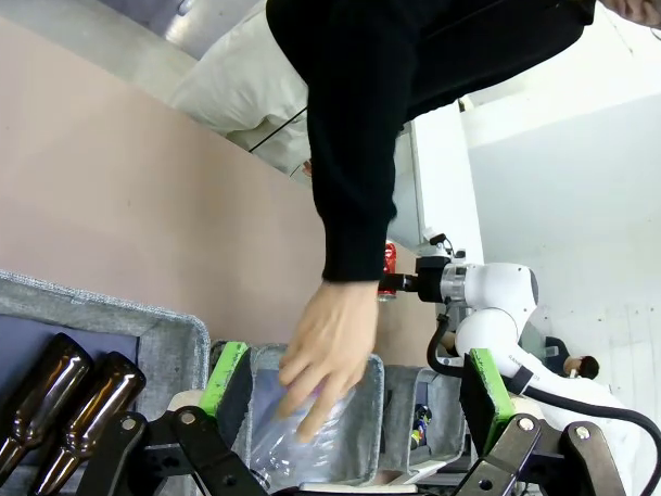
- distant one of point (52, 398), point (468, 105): point (468, 105)
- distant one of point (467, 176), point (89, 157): point (467, 176)
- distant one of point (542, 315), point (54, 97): point (542, 315)
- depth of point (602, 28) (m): 2.29
